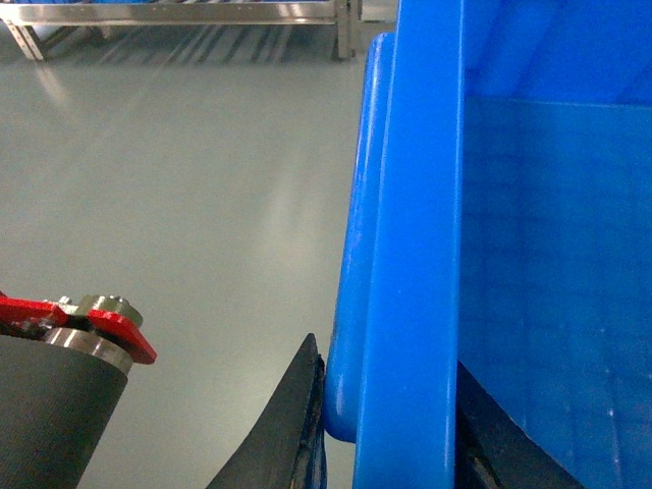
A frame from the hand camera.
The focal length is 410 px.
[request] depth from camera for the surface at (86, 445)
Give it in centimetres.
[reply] Close to 35.0 cm.
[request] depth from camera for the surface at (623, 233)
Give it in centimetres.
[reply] Close to 24.1 cm.
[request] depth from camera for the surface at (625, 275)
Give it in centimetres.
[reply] Close to 23.3 cm.
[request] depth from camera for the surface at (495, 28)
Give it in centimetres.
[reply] Close to 22.4 cm.
